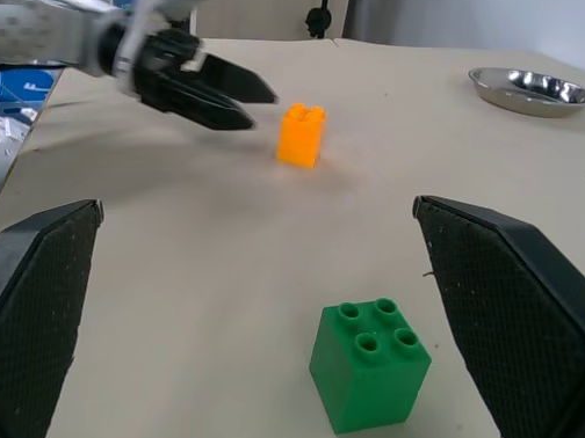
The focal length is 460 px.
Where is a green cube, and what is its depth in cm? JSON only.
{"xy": [369, 362], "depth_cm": 16.8}
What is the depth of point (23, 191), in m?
0.316
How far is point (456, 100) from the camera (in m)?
0.566
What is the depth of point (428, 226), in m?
0.098
